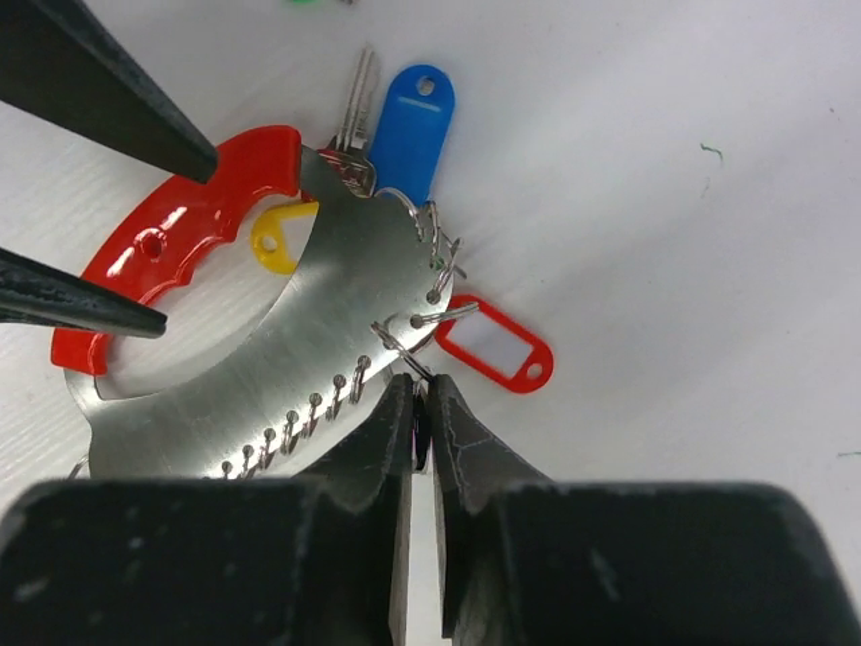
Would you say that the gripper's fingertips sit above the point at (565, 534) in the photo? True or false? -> True
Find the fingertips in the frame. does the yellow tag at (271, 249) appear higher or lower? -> Higher
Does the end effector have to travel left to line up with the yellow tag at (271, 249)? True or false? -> True
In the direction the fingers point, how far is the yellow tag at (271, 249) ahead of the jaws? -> Around 5.0 centimetres
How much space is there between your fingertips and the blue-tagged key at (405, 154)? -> Around 7.4 centimetres
